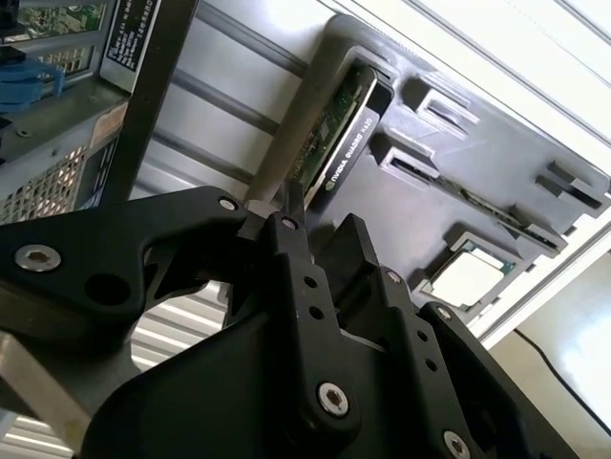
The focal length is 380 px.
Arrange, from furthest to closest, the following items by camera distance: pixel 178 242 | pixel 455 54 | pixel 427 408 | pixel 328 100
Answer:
pixel 455 54, pixel 328 100, pixel 178 242, pixel 427 408

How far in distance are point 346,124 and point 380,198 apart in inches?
4.17

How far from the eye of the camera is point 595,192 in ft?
0.76

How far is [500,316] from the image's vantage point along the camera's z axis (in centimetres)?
32.6

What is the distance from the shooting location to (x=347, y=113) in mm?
158

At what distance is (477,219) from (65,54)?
260 mm

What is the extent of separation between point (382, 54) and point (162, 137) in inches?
5.63

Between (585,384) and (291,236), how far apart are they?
2.23m

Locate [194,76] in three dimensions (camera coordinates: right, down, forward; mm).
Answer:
(-65, -89, 221)

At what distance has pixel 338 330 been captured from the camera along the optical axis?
0.08 meters

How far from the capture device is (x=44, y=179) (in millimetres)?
150

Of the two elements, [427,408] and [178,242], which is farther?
[178,242]

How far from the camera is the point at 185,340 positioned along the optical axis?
1.120 ft

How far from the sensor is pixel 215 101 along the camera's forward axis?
0.23 meters

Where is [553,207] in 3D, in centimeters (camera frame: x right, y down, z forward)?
(17.3, -1.4, 26.1)

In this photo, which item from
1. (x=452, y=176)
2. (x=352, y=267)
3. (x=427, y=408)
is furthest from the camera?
(x=452, y=176)

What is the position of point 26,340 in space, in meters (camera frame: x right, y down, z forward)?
(-0.045, 0.018, 0.060)

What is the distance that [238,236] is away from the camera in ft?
0.35

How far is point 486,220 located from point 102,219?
0.834 feet

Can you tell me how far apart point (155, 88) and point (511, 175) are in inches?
8.94

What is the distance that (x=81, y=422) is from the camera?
0.186 ft

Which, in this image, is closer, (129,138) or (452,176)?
(129,138)

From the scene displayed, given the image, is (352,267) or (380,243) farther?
(380,243)
